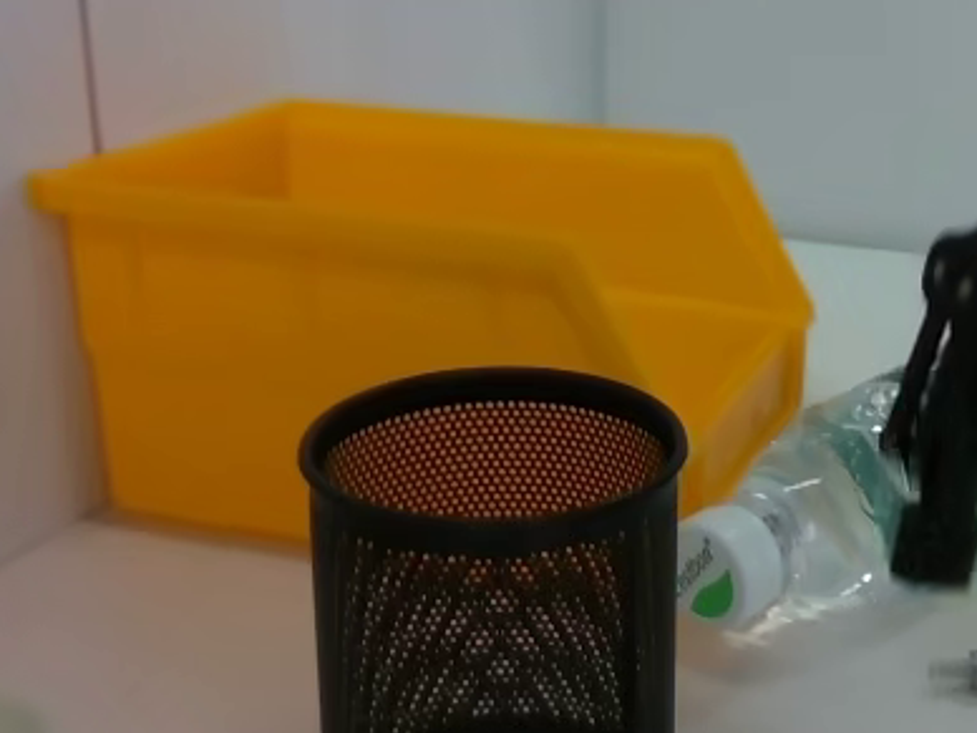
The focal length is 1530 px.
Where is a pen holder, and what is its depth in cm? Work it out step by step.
Pixel: (429, 615)
Edges: (317, 633), (672, 629)
Apparent span = √((672 - 317)² + (633 - 629)²) = 355 px
Real span ≈ 7.3 cm
Depth = focal length · real span / apparent span = 1530 · 7.3 / 355 = 31.5 cm
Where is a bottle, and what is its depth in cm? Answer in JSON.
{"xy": [799, 547], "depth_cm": 43.2}
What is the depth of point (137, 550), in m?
0.492
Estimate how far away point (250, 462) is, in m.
0.487
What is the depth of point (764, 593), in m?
0.417
